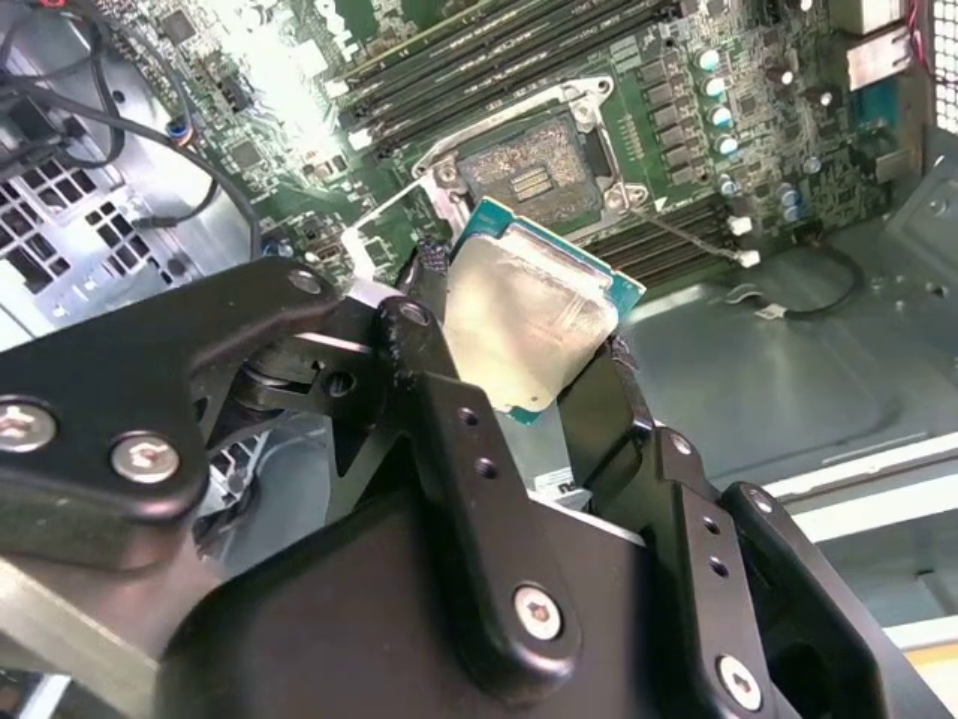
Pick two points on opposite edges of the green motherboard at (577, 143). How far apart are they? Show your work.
Actual size ≈ 32.2 cm
Endpoints: (198, 143), (880, 143)
Size in the image = 880 - 198 = 682 px
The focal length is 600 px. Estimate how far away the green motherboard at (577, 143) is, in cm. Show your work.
Depth = focal length × actual size / size in the image = 600 × 32.2 / 682 = 28.3 cm
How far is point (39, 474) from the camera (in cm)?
5.3
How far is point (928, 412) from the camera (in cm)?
21.2
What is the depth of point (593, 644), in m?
0.070
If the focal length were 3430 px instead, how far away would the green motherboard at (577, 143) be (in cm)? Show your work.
Depth = focal length × actual size / size in the image = 3430 × 32.2 / 682 = 161.9 cm
